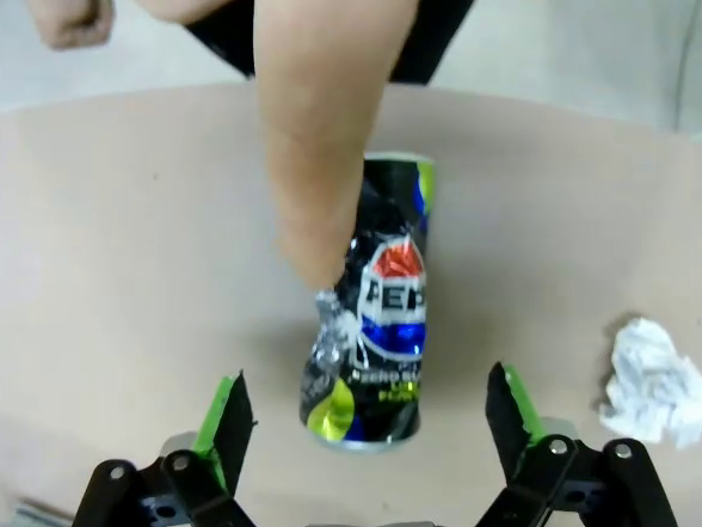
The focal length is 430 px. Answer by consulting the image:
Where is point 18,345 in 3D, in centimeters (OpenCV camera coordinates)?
(-21.1, 5.2, 21.8)

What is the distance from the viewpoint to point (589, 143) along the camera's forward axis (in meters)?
0.18

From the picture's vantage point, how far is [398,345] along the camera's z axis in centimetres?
15.2

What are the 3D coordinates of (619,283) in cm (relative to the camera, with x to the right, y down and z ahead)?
(12.8, 0.9, 18.3)

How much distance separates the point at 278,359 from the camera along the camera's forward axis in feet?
0.66

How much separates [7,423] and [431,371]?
0.29 meters

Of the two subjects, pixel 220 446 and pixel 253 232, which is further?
pixel 253 232

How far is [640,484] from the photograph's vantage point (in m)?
0.07

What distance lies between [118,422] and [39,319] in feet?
0.26

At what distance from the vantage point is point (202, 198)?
197mm

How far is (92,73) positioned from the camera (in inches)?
44.03

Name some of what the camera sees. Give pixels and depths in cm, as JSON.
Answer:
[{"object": "dented dark blue-silver can", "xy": [376, 330], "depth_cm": 15.3}, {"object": "crumpled paper ball", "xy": [651, 377], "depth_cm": 16.2}]

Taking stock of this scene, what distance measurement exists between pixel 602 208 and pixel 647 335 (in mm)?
63

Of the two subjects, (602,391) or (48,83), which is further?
(48,83)

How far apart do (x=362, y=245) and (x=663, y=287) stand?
0.16 m

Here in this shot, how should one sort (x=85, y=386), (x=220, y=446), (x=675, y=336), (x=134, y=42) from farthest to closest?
(x=134, y=42) > (x=85, y=386) > (x=675, y=336) > (x=220, y=446)

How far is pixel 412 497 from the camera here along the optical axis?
202 mm

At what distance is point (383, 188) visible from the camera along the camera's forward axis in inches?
5.67
